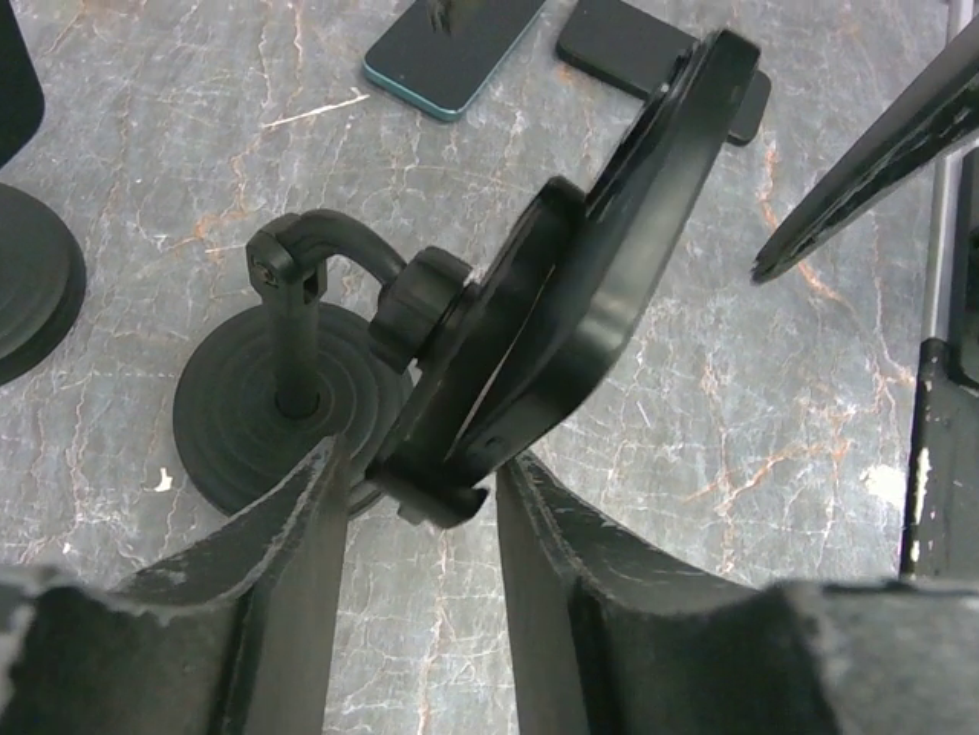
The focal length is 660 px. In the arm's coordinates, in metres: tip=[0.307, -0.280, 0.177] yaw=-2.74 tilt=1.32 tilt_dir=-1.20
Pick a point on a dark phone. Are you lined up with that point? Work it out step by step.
Dark phone: at (617, 45)
Going straight down, the gripper lands at: (427, 452)
Error right in the image: about 0.146 m
Error up in the image: about 0.340 m
Image right, in the arm's axes = (cos(yaw), sin(yaw)) = (cos(-2.74), sin(-2.74)) = (-0.920, -0.391)
Image up, in the arm's axes = (-sin(yaw), cos(yaw)) = (0.391, -0.920)
Move = error right * image right + error up * image up = 0.146 * (-0.920, -0.391) + 0.340 * (0.391, -0.920) = (-0.001, -0.370) m
Target = tip + move = (0.307, -0.280) + (-0.001, -0.370) = (0.306, -0.650) m
Length of the move = sqrt((-0.001)^2 + (-0.370)^2) = 0.370 m
Lined up (within 0.02 m)? 0.370 >= 0.02, so no
